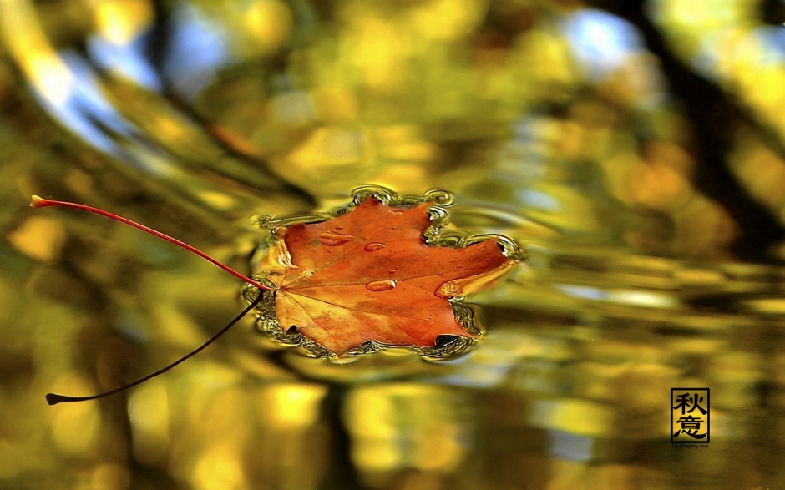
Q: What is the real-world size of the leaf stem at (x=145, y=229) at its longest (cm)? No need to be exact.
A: 8 centimeters.
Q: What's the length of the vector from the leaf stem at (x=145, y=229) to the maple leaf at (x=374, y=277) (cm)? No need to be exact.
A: It's about 8 centimeters.
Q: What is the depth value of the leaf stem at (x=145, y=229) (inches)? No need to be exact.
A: Depth: 15 inches.
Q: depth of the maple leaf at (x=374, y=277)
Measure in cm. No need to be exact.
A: It's roughly 36 centimeters from the lens.
